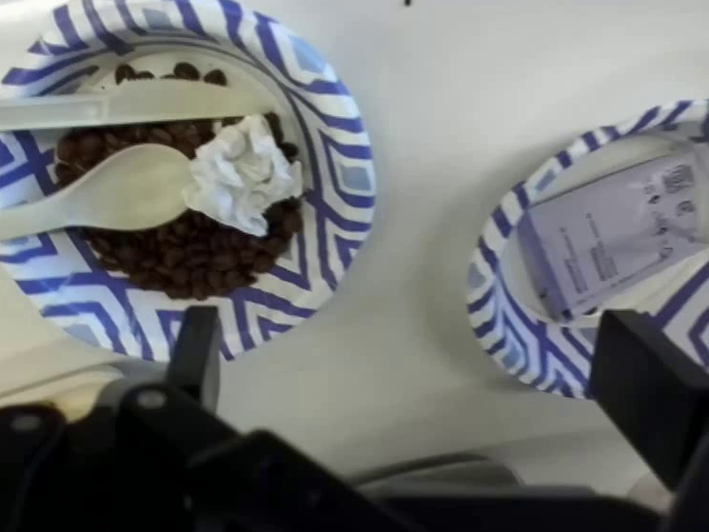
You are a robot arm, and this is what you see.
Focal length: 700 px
Checking: how far is the plastic knife near (39, 111) from the small crumpled white napkin near (242, 172)? Roughly is fine. Use a full sentence. Answer: Going straight from the plastic knife near (39, 111) to the small crumpled white napkin near (242, 172) covers 8 centimetres.
Estimate the true distance between the spot at pixel (619, 520) and the packet near (610, 234). Roughly is fine. Use a full sentence. Answer: As the crow flies, the spot at pixel (619, 520) to the packet near (610, 234) is 26 centimetres.
Need depth of the small crumpled white napkin near (242, 172) from the camera. Roughly is fine. Use a full sentence. Answer: From the viewpoint of this photo, the small crumpled white napkin near (242, 172) is 26 centimetres away.
